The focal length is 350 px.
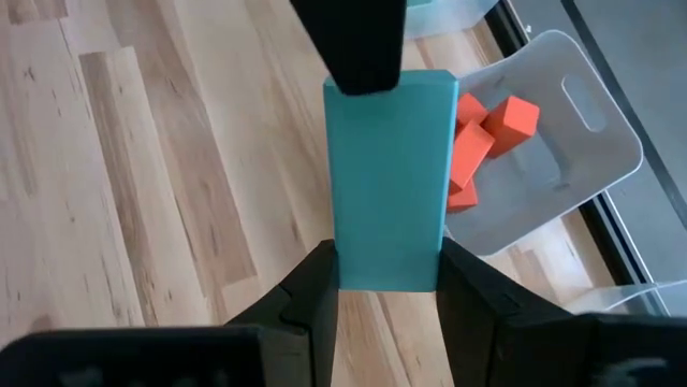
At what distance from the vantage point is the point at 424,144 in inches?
3.25

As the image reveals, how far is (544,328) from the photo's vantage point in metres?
0.046

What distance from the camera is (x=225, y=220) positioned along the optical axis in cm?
29.2

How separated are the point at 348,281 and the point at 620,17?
92.46 inches

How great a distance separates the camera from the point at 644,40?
1746 mm

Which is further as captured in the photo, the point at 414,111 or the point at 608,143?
the point at 608,143

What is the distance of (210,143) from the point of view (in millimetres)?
306

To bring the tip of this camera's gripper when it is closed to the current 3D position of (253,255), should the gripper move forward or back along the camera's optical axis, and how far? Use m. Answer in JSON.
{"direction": "forward", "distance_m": 0.180}

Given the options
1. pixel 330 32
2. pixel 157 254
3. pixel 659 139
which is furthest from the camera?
pixel 659 139

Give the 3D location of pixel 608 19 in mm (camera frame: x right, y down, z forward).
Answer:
(1300, -878, 1733)

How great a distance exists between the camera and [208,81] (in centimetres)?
32.0

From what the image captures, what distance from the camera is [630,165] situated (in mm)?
290

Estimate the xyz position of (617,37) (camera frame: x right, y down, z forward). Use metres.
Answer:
(1.335, -0.783, 1.715)

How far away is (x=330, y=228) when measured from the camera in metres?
0.308

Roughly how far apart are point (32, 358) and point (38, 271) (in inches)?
11.81

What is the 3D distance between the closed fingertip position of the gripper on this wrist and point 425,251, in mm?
18

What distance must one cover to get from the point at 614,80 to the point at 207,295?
6.664ft

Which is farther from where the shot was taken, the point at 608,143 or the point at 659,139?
the point at 659,139

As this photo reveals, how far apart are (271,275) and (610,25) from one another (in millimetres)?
2190

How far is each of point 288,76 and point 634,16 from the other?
2.248 m

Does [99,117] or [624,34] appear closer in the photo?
[99,117]

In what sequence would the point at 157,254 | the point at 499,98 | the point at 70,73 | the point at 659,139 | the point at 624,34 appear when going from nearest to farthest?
the point at 157,254 < the point at 70,73 < the point at 499,98 < the point at 659,139 < the point at 624,34

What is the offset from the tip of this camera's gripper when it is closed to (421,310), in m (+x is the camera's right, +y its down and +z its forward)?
(0.052, 0.083, 0.196)

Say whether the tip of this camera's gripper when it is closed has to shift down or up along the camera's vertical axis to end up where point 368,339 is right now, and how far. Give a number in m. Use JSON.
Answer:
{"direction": "down", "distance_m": 0.102}

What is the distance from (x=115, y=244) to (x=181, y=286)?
0.202 feet

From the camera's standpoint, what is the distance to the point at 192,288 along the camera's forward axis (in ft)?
0.897

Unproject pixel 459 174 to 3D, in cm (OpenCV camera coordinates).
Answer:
(9.2, -1.6, 28.9)
